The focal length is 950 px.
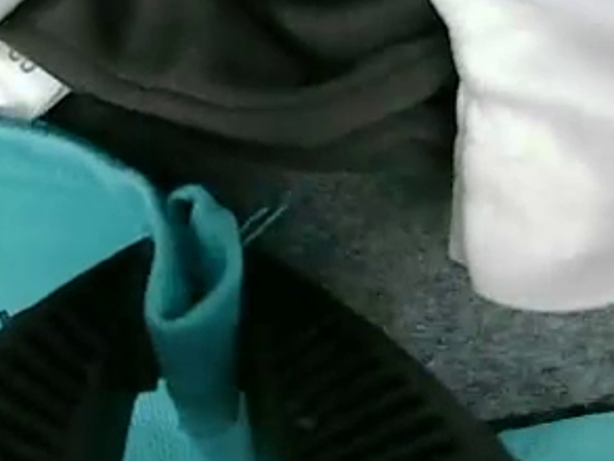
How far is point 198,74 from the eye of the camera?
12.6cm

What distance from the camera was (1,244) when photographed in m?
0.17

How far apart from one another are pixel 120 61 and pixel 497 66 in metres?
0.05

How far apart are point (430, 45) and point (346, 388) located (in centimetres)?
4.7

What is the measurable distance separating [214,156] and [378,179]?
0.094 ft

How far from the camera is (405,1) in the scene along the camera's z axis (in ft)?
0.40

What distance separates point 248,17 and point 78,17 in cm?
2.3

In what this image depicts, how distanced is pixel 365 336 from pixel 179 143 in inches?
2.39

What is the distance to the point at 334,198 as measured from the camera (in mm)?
168

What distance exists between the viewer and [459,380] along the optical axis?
19.9 centimetres

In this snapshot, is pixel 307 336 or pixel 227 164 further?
pixel 227 164

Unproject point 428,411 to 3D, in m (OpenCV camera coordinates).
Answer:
(0.012, 0.018, 0.099)

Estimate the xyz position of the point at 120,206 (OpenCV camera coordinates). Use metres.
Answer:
(-0.031, -0.004, 0.157)

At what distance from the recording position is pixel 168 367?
0.12 m

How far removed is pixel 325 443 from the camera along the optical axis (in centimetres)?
9.6

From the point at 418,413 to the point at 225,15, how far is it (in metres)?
0.06

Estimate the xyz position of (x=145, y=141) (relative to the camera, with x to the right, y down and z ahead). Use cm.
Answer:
(-2.7, -1.5, 15.8)

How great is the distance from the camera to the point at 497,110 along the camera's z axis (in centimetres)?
11.7

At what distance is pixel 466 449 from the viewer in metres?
0.09
